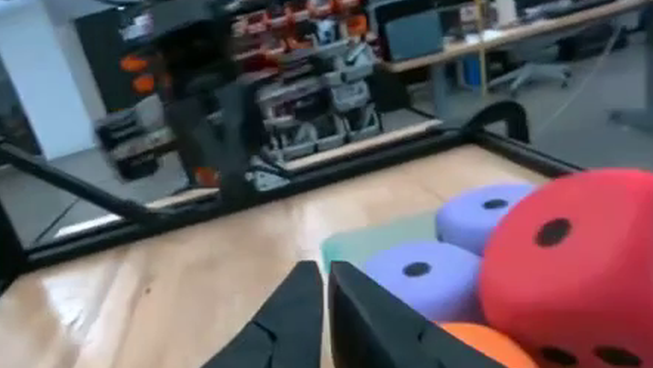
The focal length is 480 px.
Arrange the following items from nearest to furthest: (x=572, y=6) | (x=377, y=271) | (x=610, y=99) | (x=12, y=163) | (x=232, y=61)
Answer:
(x=377, y=271) < (x=232, y=61) < (x=12, y=163) < (x=572, y=6) < (x=610, y=99)

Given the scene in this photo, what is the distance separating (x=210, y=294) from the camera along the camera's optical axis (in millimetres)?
496

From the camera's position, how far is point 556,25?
7.255 feet

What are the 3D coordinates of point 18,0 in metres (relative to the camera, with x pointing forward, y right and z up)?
(4.356, -2.972, 1.775)

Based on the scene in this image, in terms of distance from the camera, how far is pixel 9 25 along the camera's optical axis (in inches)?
172.81

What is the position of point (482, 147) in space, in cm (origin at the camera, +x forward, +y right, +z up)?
(72.5, 22.3, 5.3)

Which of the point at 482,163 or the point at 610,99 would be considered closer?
the point at 482,163

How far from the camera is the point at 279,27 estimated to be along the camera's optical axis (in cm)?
217.0

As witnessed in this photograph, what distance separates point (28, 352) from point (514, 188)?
1.615ft

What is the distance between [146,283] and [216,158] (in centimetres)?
27.7

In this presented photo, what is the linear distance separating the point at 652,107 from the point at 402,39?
1.576 meters

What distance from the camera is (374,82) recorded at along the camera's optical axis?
2321 millimetres

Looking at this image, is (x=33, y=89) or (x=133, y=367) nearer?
(x=133, y=367)

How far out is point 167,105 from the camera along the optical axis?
1.162 feet

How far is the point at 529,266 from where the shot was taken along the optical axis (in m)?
0.237

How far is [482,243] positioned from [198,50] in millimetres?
246

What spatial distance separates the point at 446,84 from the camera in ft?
8.833

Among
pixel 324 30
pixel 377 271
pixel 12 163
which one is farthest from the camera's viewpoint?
pixel 324 30

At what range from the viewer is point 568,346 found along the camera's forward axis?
0.223m

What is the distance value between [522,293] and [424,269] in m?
0.082

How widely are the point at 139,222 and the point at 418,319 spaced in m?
0.688

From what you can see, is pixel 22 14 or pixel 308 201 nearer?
pixel 308 201

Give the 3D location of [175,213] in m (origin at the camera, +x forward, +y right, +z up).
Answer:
(0.696, -0.227, -0.044)
